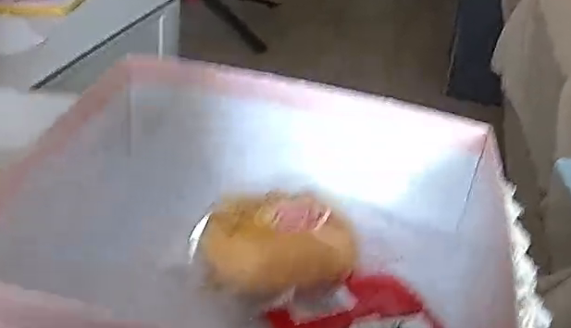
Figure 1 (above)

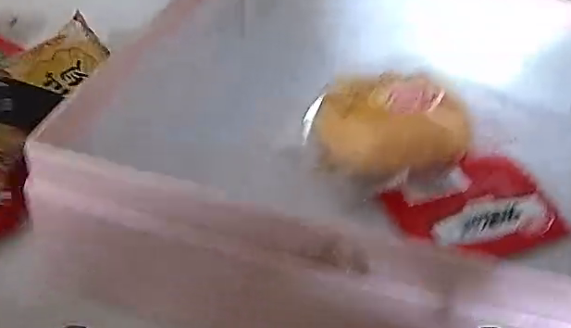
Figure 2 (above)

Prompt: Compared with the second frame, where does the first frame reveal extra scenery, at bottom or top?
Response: top

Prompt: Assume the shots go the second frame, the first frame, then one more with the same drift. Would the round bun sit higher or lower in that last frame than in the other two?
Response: lower

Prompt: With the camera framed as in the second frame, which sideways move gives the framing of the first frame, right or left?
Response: right

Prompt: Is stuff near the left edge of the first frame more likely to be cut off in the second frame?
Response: no

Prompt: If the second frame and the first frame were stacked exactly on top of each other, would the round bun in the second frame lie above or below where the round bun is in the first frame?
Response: above

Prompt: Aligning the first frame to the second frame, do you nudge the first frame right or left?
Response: right

